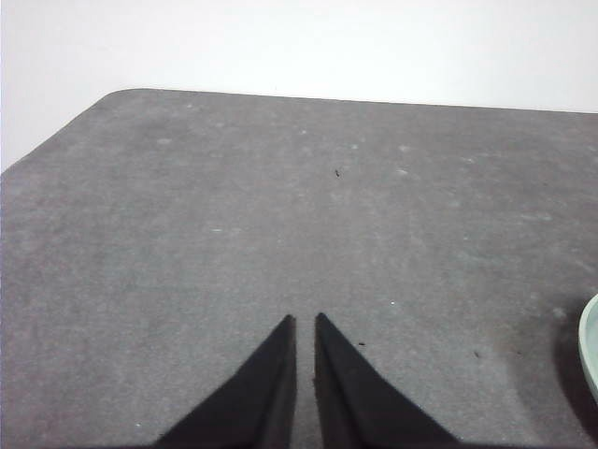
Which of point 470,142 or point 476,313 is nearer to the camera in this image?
point 476,313

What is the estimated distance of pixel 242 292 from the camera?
1.010ft

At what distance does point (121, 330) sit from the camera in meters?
0.273

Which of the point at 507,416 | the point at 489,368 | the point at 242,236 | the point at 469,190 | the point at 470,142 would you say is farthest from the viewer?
the point at 470,142

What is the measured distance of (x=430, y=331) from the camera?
285 mm

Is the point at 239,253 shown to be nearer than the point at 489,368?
No

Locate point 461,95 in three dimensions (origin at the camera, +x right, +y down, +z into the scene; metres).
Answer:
(0.260, -0.216, 0.714)

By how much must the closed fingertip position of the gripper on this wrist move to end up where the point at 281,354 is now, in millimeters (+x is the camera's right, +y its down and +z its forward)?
(-7, 0, -26)

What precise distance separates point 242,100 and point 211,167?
25.3 centimetres

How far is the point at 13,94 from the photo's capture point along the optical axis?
0.695m

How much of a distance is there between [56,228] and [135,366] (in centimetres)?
17.8

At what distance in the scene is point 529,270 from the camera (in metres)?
0.347

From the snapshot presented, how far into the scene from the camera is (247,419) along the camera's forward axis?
2.88 inches

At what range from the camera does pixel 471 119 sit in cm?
66.5

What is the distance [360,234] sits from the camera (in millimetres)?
380

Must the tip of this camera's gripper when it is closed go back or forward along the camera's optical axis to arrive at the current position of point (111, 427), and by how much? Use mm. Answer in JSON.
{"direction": "forward", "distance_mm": 95}

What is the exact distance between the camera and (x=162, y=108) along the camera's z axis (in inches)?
25.11

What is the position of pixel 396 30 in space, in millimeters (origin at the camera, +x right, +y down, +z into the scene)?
(140, -301, 659)

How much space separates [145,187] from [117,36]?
36.3cm

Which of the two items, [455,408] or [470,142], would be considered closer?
[455,408]

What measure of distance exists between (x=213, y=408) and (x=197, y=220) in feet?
1.055

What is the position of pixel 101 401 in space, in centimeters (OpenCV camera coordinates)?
(-11.1, 9.6, 23.1)

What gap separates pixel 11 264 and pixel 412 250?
31.6 cm

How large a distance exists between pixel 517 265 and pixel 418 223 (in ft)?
0.297

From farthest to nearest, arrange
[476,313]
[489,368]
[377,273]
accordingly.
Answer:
[377,273] → [476,313] → [489,368]

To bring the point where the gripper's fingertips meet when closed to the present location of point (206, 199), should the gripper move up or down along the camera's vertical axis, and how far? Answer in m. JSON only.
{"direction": "up", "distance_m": 0.054}

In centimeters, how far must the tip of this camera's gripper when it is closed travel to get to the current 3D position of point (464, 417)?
15.8
